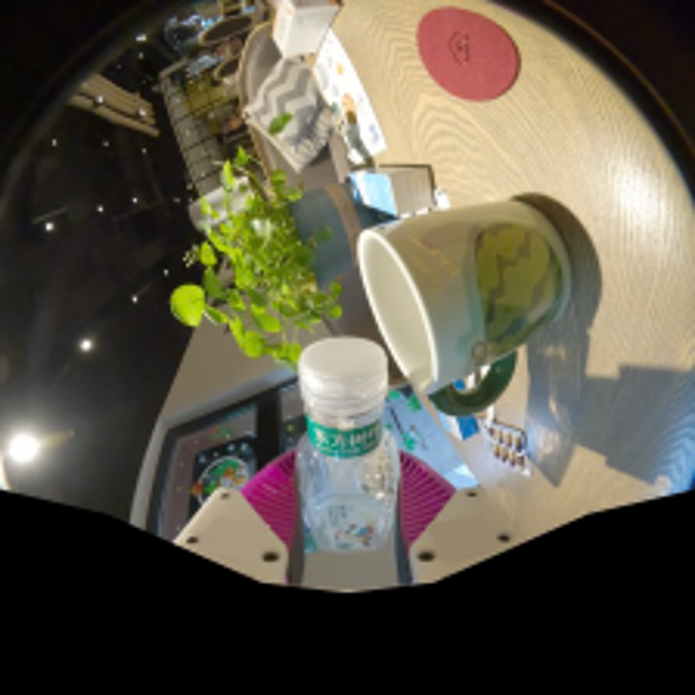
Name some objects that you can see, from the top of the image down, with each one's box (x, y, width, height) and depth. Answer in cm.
1. small white box: [351, 168, 83, 49]; 19.2 cm
2. white ceramic mug: [357, 202, 214, 214]; 9.1 cm
3. pill blister pack: [478, 416, 53, 59]; 23.9 cm

